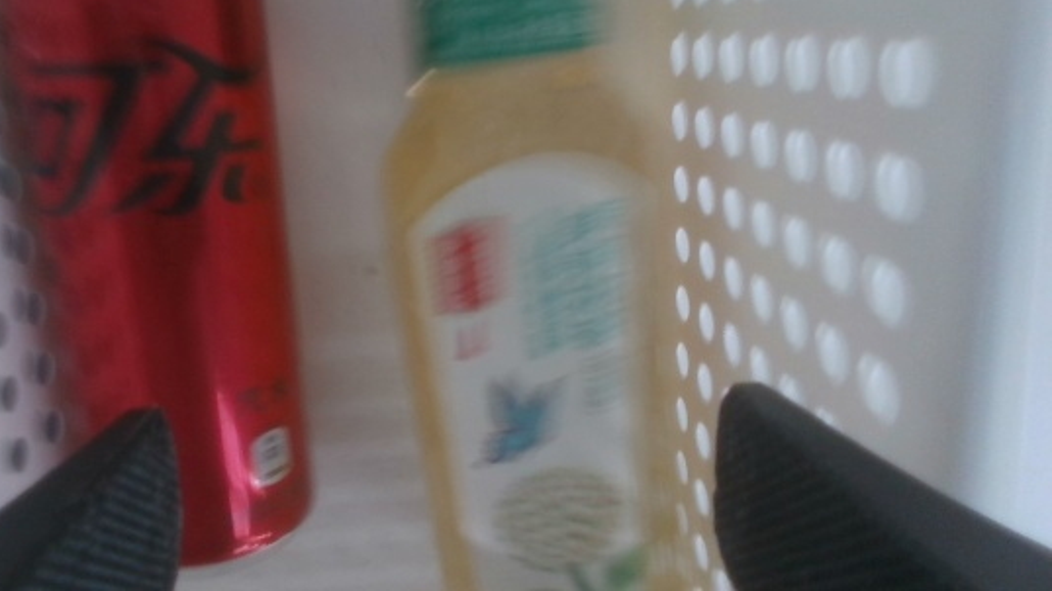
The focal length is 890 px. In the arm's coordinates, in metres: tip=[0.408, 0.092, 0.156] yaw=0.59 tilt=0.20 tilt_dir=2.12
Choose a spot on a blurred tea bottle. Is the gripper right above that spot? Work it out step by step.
Blurred tea bottle: at (531, 261)
Going straight down, the gripper lands at: (442, 320)
Gap right in the picture ≈ 0.020 m
Gap up in the picture ≈ 0.014 m
Picture right, in the arm's axes = (cos(yaw), sin(yaw)) = (cos(0.59), sin(0.59)) = (0.831, 0.556)
Picture up, in the arm's axes = (-sin(yaw), cos(yaw)) = (-0.556, 0.831)
Move = gap right × picture right + gap up × picture up = 0.020 × (0.831, 0.556) + 0.014 × (-0.556, 0.831) = (0.009, 0.023) m
Goal = tip + move = (0.408, 0.092) + (0.009, 0.023) = (0.417, 0.115) m
Distance to move = √(0.009² + 0.023²) = 0.025 m
Lined up (within 0.02 m)? 0.025 ≥ 0.02, so no
